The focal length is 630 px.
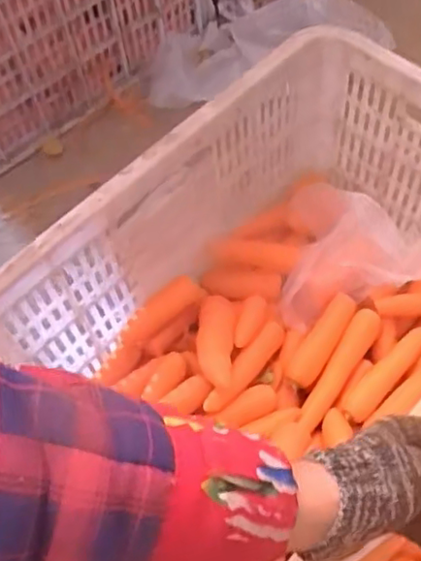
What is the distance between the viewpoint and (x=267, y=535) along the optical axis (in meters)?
0.306

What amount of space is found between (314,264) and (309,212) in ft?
0.302

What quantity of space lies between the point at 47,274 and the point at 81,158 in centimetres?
46.3

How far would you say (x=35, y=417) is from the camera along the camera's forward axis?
11.30 inches

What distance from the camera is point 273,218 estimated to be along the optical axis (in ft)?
2.695

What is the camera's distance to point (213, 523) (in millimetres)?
296

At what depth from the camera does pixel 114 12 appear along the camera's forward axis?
1028 millimetres

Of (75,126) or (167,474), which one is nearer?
(167,474)

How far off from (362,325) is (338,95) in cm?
27.2

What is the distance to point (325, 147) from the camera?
847mm

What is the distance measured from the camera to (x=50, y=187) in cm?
100.8

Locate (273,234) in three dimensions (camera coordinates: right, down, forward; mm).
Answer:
(85, -57, 836)

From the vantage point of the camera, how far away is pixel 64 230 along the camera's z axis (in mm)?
594

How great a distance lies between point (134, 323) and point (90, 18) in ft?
1.723

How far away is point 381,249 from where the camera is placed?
2.426 feet

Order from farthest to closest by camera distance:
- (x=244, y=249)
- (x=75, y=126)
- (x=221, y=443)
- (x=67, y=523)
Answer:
1. (x=75, y=126)
2. (x=244, y=249)
3. (x=221, y=443)
4. (x=67, y=523)

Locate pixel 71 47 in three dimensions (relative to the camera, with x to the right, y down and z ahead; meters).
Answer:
(-0.202, -0.341, 1.010)

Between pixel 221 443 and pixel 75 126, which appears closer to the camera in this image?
pixel 221 443

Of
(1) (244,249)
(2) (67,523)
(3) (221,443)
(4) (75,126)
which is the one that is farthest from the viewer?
(4) (75,126)

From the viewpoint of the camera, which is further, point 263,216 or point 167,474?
point 263,216

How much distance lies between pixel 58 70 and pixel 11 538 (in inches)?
34.07

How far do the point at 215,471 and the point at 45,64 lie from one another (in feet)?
2.665

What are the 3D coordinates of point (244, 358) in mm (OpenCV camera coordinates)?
(42, 93, 732)
